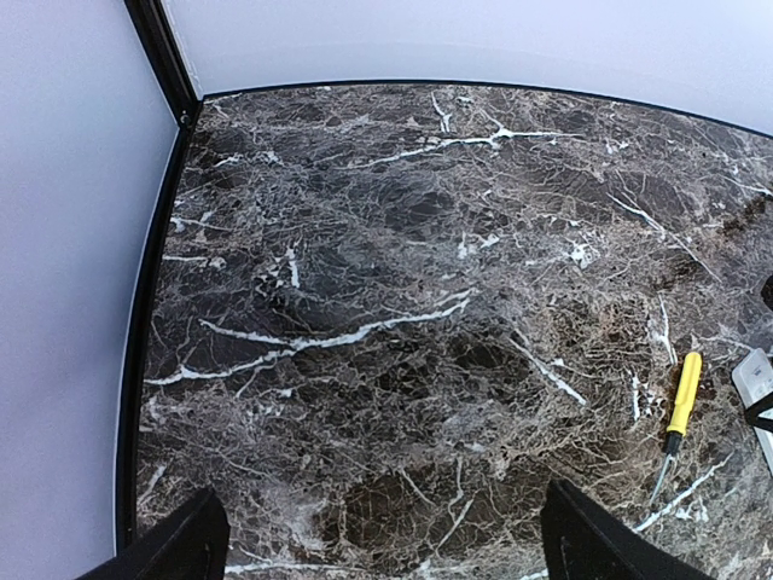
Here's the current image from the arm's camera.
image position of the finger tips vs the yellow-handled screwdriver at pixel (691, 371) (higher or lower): Lower.
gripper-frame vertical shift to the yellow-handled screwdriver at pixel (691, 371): Down 0.099m.
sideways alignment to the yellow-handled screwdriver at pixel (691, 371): Right 0.281m.
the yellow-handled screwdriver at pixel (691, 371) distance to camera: 0.295m.
